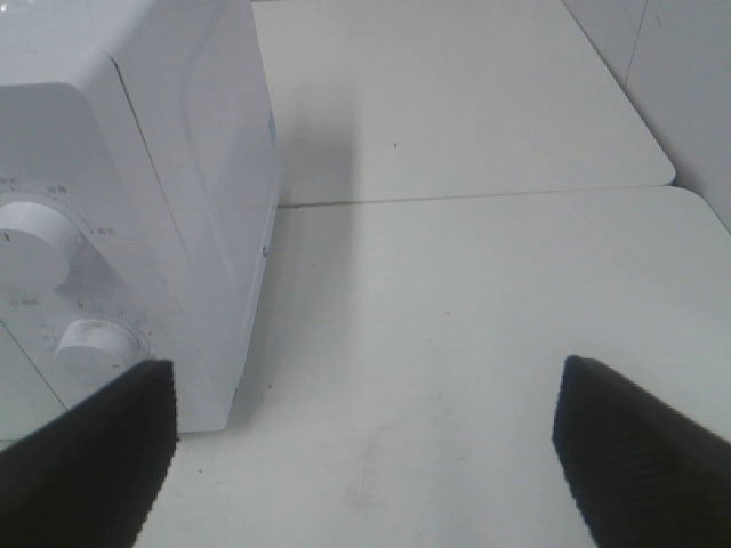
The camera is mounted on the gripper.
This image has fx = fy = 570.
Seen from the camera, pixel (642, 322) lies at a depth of 0.44 m.
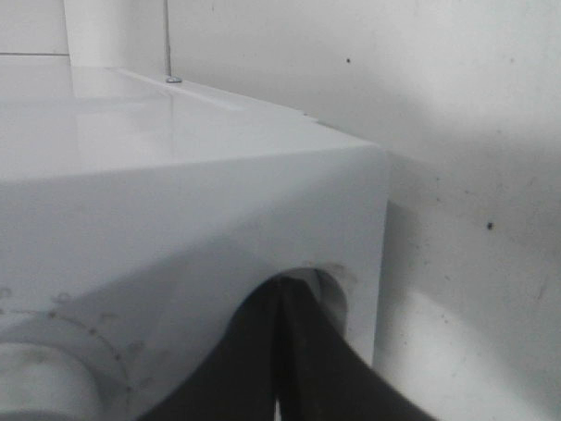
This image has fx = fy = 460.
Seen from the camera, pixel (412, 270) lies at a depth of 0.14 m.
